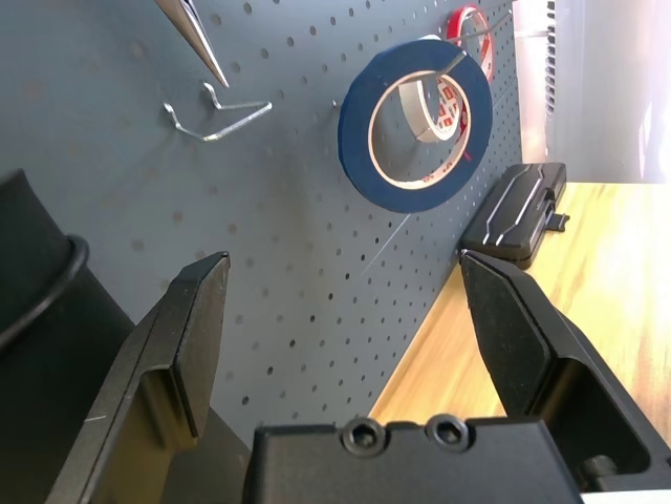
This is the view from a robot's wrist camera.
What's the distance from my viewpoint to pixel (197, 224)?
About 20.2 cm

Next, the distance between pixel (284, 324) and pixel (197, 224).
About 9.4 cm

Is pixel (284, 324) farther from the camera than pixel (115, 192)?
Yes

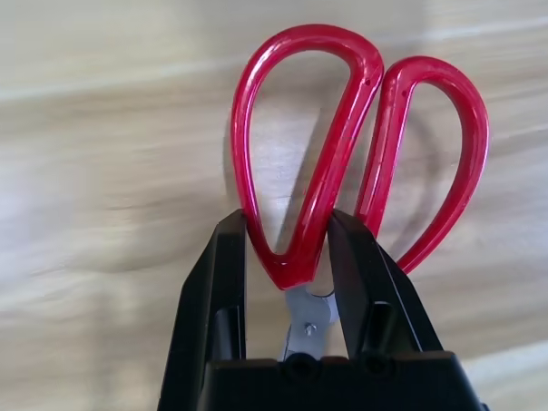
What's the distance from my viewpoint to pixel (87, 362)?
About 14.9 cm

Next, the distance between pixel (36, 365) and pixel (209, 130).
About 12.3 cm

